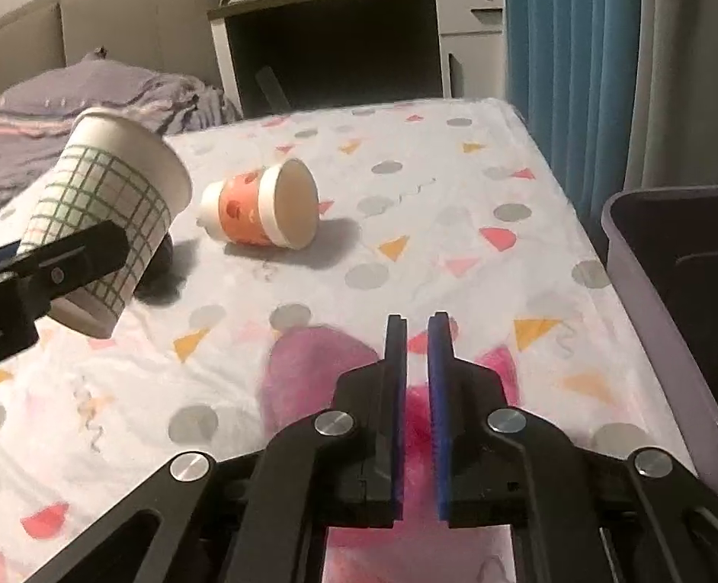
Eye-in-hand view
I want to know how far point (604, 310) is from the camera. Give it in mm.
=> Point (604, 310) sits about 269mm away.
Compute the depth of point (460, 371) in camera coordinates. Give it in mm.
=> Depth: 103mm.
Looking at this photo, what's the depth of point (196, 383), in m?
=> 0.279m from the camera.
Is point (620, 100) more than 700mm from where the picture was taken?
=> No
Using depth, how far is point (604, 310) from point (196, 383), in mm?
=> My estimate is 257mm.
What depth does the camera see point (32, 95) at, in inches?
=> That's 58.7in.
